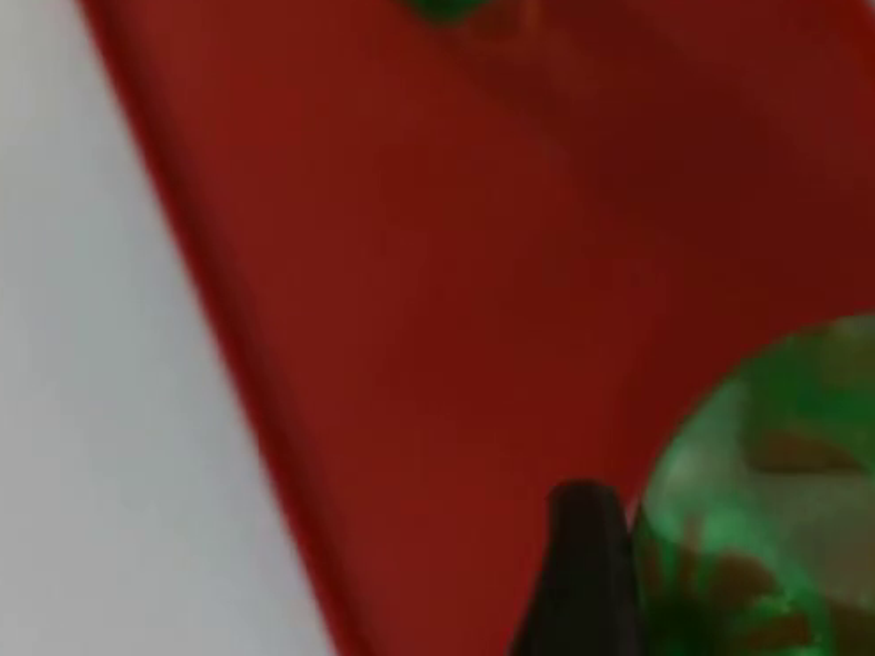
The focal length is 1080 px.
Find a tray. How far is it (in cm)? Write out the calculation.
Location: (482, 247)
Endpoints: (192, 268), (864, 0)
Size in the image = sqrt((864 - 192)^2 + (268 - 0)^2) = 723 px
Physical size ≈ 24.9 cm
Distance from the camera = focal length * physical size / size in the image = 1080 * 24.9 / 723 = 37.2 cm
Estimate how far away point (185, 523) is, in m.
0.332
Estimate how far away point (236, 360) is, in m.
0.341
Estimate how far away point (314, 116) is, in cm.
36.8
